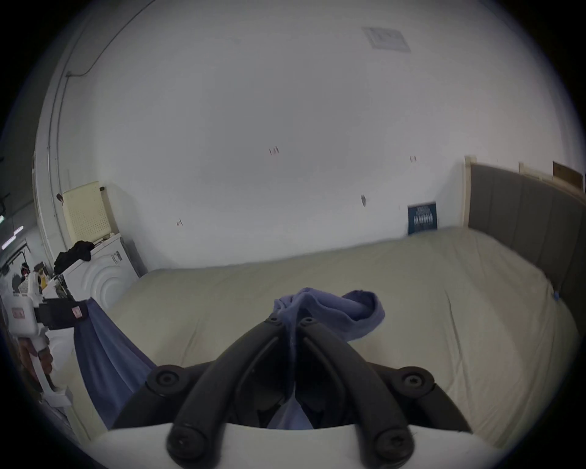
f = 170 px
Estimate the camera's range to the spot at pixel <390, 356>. around 0.263 meters
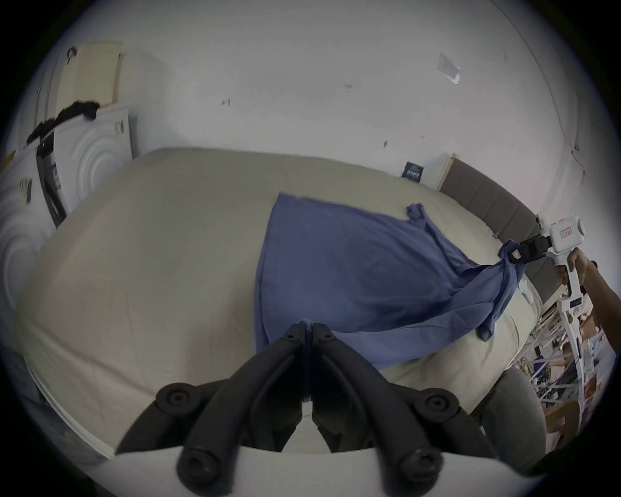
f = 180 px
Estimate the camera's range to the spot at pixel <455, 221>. around 0.702 meters
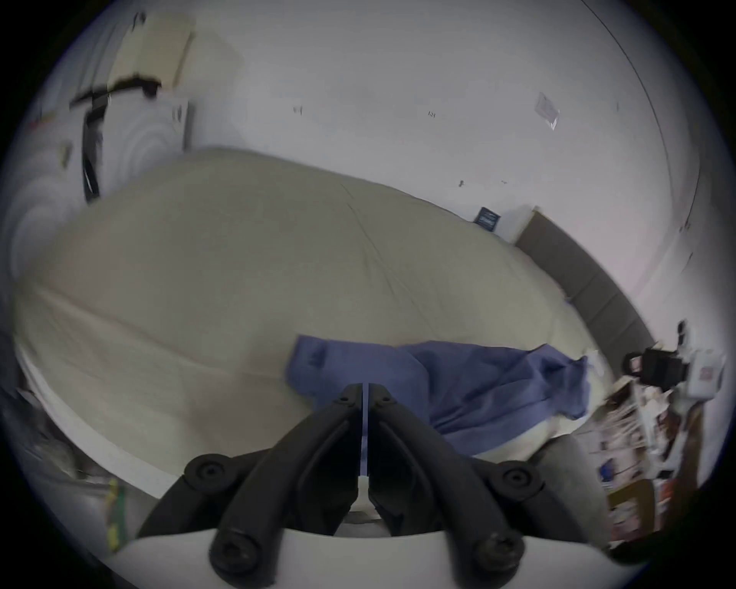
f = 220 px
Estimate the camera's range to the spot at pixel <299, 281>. around 0.310 meters
